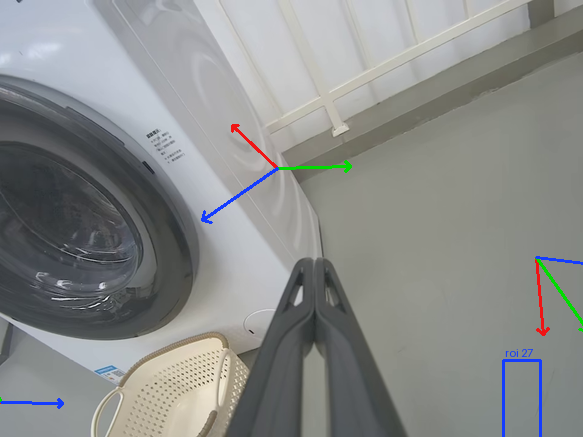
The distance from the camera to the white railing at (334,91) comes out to 115.3 cm.
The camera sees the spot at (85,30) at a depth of 32.9 cm.
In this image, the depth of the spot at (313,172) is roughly 126.0 cm.
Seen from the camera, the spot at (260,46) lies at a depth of 110.7 cm.
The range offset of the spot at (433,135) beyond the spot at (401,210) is 22.2 cm.
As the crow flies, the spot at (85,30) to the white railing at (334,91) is 96.0 cm.
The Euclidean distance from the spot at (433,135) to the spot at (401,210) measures 40.5 cm.
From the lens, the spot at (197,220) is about 47.2 cm away.
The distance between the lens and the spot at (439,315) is 52.7 cm.
